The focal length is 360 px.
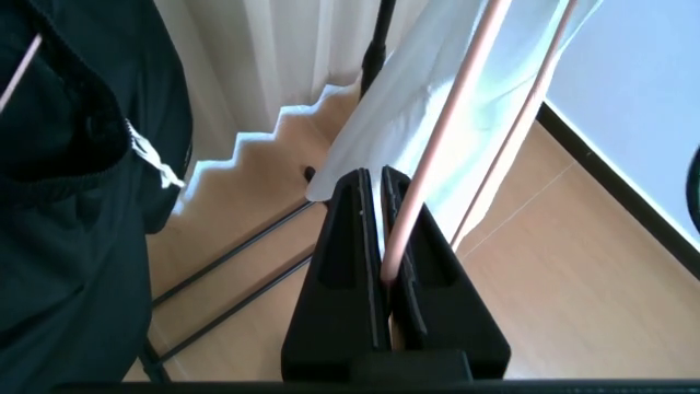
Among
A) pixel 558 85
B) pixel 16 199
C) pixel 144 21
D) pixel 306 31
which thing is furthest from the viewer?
pixel 558 85

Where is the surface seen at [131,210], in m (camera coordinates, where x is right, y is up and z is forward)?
(-0.272, -0.020, 0.451)

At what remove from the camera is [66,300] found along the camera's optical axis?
1.108ft

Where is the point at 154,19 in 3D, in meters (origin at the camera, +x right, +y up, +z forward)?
(-0.228, 0.209, 0.424)

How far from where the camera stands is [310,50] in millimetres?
1113

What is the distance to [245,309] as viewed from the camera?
1133 millimetres

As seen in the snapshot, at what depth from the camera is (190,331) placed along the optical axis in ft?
3.595

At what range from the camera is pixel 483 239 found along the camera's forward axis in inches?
50.93

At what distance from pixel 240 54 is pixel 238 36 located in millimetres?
61

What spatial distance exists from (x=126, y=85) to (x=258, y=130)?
36.11 inches

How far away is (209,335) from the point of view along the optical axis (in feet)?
3.598

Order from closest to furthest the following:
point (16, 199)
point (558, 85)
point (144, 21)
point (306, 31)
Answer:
1. point (16, 199)
2. point (144, 21)
3. point (306, 31)
4. point (558, 85)

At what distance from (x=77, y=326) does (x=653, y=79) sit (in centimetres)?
148.0

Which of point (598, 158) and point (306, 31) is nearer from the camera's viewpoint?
point (306, 31)

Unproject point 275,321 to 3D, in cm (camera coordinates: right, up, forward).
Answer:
(-22.6, -39.8, 112.8)

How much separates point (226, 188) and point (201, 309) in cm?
41.1

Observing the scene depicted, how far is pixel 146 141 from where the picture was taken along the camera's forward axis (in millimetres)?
415

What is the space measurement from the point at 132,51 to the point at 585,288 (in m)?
1.455

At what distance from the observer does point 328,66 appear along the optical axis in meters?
1.292

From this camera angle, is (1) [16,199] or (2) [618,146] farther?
(2) [618,146]

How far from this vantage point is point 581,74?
48.88 inches

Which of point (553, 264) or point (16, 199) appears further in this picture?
point (553, 264)

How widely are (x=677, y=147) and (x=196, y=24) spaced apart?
1449mm
